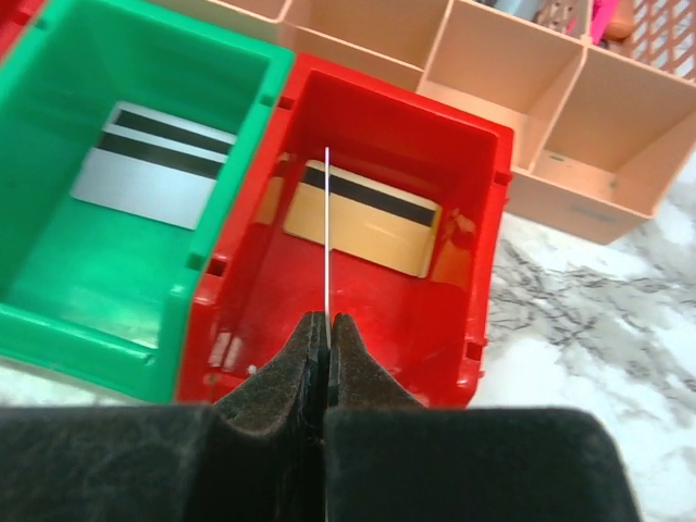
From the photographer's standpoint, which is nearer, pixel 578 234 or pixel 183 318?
pixel 183 318

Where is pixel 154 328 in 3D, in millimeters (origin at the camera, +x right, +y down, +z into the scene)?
(-104, 37, 254)

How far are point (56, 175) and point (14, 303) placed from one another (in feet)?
0.236

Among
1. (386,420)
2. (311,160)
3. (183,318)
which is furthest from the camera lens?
(311,160)

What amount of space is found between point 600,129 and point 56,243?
342 mm

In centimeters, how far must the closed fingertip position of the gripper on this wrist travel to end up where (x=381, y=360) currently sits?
12.5

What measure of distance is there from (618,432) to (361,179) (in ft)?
0.715

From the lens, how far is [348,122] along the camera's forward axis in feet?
0.864

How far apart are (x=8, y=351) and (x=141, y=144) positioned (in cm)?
14.0

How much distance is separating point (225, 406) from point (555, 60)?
0.922 feet

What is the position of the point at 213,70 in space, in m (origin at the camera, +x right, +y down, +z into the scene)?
(-0.073, -0.104, 0.256)

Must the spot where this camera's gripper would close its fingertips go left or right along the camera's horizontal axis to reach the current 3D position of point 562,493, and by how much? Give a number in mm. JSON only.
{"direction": "right", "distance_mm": 19}

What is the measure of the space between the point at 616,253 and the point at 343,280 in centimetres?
19.3

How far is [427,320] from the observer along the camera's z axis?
0.836 ft

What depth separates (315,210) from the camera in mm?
290

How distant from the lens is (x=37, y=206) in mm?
250

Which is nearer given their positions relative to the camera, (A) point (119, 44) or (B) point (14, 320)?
(B) point (14, 320)

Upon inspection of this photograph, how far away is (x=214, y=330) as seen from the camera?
193 millimetres

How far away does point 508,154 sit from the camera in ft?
0.781

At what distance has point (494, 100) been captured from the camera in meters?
0.312

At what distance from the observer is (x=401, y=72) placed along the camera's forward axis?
0.274 metres

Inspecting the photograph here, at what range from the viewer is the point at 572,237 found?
32.1 centimetres

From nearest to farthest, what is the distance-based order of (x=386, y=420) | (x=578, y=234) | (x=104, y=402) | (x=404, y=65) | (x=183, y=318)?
(x=386, y=420) < (x=183, y=318) < (x=104, y=402) < (x=404, y=65) < (x=578, y=234)

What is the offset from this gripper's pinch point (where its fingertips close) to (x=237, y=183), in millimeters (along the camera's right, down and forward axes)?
(-44, -54, 59)

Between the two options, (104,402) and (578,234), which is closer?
(104,402)

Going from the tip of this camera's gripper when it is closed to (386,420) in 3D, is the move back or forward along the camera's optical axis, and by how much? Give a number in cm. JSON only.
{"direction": "back", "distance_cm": 11.6}

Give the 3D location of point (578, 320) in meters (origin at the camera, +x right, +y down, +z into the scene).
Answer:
(0.147, 0.038, 0.300)
